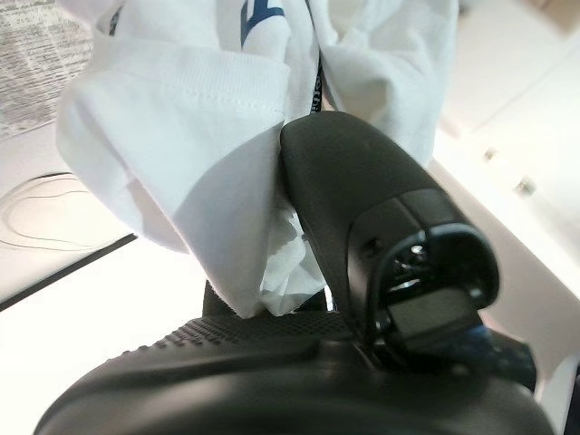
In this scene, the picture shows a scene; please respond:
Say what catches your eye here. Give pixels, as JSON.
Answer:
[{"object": "white cloth", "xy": [181, 135]}]

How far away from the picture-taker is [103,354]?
194.3 centimetres
